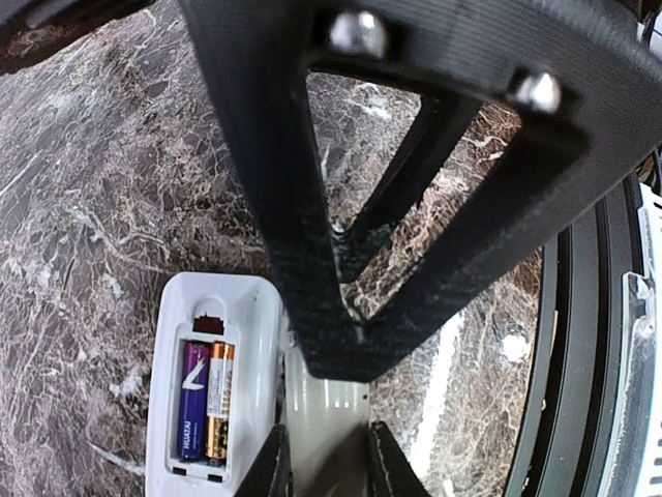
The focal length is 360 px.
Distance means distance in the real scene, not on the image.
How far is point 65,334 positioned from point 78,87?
185 millimetres

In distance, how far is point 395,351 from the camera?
0.067 m

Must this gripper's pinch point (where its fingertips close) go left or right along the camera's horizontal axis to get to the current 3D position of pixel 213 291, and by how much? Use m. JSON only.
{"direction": "left", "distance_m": 0.043}

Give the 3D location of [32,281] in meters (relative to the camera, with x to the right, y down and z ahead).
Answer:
(-0.158, 0.017, 0.149)

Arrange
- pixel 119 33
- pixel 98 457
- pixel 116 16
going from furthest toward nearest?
pixel 119 33 → pixel 98 457 → pixel 116 16

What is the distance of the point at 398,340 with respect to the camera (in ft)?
0.212

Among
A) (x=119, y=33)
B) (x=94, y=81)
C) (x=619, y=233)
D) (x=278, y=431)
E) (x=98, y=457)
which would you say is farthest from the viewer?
(x=119, y=33)

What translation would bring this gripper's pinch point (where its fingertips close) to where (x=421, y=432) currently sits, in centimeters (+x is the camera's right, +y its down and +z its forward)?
(3.7, 1.9, 3.4)

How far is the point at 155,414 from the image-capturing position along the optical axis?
0.369 ft

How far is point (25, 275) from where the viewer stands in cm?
15.0

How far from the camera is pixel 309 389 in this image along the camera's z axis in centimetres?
9.4

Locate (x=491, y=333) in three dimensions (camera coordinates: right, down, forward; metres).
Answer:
(0.074, 0.036, 0.140)

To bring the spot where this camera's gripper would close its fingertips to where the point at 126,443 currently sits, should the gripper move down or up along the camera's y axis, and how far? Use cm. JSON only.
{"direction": "down", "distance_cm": 3.0}

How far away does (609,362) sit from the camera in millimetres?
131

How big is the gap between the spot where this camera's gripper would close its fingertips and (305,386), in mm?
18

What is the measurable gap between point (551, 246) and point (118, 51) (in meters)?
0.323

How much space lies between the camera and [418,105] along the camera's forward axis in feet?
0.613

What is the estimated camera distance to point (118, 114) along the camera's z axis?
19.0 centimetres

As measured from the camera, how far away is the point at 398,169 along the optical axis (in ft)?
0.313

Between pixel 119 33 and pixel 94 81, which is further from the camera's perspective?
pixel 119 33

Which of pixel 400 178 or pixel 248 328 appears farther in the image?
pixel 248 328

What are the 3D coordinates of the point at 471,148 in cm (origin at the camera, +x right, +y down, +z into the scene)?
(8.1, -5.5, 17.6)

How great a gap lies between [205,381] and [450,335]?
99mm

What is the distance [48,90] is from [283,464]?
30.8cm

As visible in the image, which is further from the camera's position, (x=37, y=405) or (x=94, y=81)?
(x=94, y=81)

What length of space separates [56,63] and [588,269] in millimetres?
417

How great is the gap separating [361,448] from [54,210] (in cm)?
19.9
